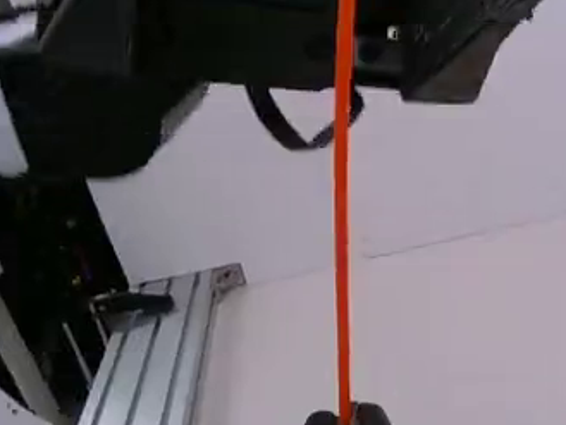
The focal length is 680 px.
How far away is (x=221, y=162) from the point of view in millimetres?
876

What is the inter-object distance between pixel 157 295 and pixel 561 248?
52.3 centimetres

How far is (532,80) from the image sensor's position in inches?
32.09

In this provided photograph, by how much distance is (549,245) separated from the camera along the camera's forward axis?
84.8 cm

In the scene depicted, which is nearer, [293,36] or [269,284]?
[293,36]

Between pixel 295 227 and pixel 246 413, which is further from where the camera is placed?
pixel 295 227

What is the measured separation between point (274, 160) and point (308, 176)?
49 millimetres

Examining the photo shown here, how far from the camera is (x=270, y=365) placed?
0.790 metres

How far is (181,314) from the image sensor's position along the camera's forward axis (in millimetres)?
871

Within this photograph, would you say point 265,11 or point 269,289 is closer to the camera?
point 265,11

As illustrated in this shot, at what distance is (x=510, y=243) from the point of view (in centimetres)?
87.5

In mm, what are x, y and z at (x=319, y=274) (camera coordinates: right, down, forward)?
(51, 85, 930)

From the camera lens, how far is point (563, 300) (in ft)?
2.472

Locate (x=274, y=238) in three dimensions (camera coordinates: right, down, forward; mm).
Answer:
(-10, 35, 923)

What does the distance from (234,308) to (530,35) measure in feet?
1.685

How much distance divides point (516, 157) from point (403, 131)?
156 mm

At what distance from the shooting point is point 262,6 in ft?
0.554
